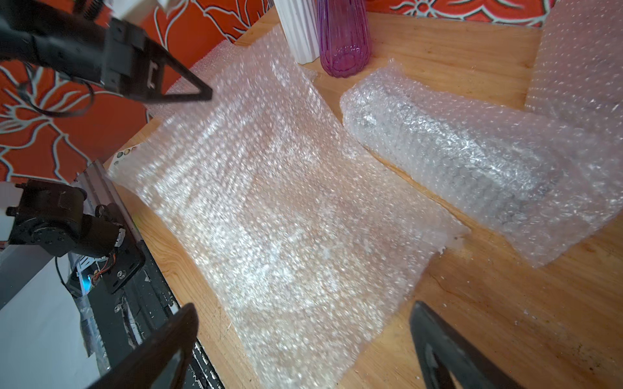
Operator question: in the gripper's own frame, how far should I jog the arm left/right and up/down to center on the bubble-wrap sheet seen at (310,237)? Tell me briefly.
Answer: The gripper should go 0.005 m right and 0.113 m down.
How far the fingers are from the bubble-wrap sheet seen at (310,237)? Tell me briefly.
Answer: I'd put it at 0.227 m.
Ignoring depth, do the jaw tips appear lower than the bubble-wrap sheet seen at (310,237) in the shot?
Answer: Yes.
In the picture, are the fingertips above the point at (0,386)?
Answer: Yes.
